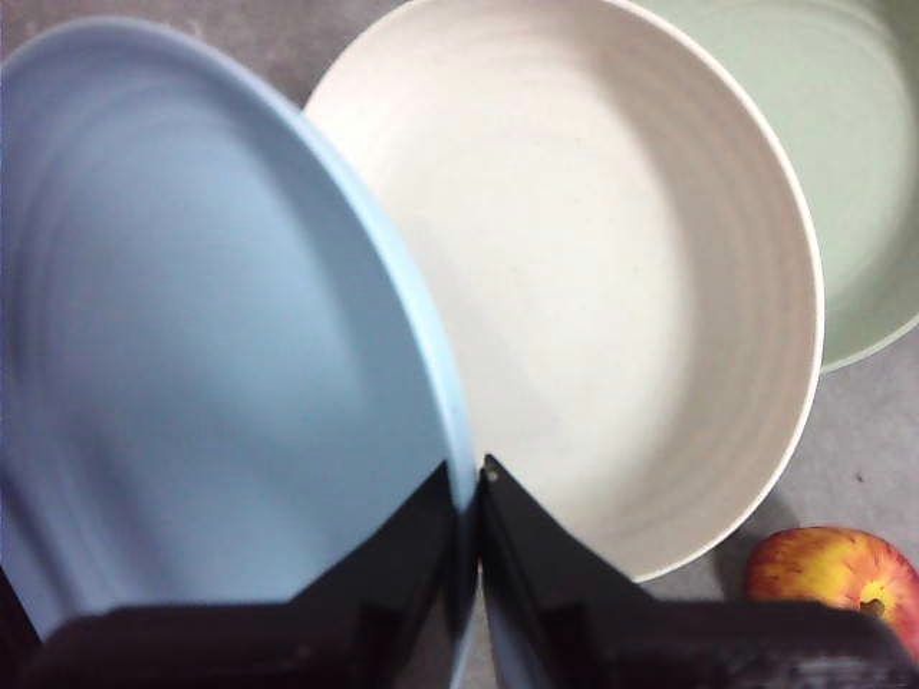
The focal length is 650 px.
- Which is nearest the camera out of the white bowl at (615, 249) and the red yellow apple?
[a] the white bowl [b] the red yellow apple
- a
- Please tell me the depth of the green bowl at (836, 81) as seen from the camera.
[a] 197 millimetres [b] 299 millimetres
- b
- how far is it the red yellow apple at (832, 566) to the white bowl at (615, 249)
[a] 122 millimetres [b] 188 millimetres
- b
